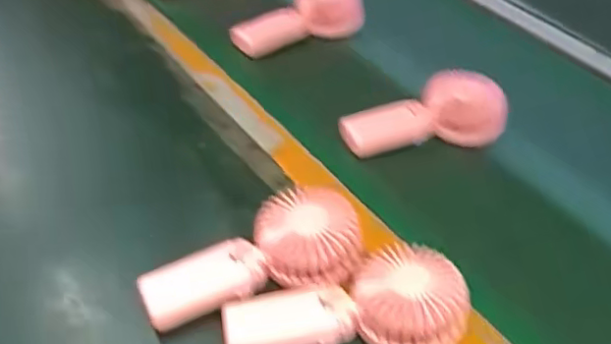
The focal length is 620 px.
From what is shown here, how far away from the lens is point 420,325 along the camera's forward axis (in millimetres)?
453

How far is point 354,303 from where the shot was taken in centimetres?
47.3

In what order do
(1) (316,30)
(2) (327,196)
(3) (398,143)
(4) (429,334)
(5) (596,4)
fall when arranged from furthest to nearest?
(5) (596,4)
(1) (316,30)
(3) (398,143)
(2) (327,196)
(4) (429,334)

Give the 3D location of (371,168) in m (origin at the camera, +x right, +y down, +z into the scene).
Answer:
(0.069, -0.004, 0.638)

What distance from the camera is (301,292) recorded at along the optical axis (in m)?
0.47

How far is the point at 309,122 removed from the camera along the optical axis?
80.6 centimetres

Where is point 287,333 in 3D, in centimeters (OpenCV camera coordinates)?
(-1.3, 11.9, 45.7)

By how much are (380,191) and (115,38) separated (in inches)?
15.44

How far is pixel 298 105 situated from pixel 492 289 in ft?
1.27

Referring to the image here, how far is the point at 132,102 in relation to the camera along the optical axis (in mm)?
687

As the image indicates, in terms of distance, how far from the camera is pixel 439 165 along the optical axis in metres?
0.63

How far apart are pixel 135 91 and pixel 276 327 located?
359 mm

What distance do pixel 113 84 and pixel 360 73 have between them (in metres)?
0.32

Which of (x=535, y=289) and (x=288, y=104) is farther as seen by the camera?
(x=288, y=104)

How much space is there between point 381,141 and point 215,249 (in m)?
0.23

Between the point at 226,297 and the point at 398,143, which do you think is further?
the point at 398,143

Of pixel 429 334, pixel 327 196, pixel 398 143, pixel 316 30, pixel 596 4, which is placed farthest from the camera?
pixel 596 4

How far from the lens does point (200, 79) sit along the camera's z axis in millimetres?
723

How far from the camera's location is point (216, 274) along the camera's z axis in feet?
1.61

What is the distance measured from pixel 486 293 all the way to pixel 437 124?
0.662 feet

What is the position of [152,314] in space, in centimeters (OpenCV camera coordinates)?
(-11.6, 10.8, 47.5)

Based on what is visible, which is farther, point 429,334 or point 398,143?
point 398,143

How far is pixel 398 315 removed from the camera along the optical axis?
1.488 feet
